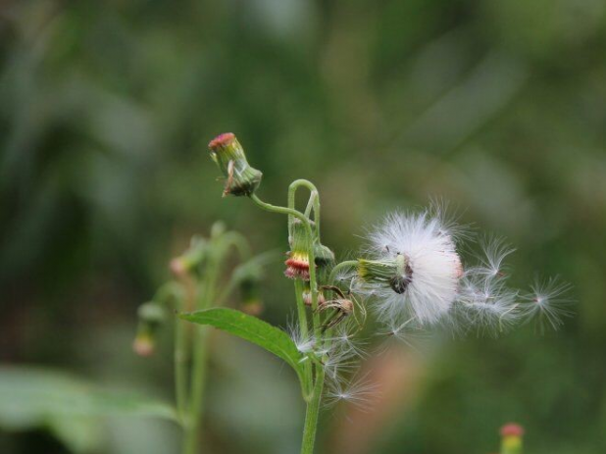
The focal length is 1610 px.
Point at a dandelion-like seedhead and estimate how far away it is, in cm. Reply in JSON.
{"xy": [443, 279], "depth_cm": 31.6}
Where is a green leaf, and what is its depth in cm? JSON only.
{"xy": [249, 331], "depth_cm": 29.5}
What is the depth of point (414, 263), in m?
0.323
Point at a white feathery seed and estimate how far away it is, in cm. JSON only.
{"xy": [422, 266], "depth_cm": 32.2}
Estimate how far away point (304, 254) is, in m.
0.307
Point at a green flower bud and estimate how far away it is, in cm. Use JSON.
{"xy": [234, 166], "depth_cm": 30.4}
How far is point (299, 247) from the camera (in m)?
0.307
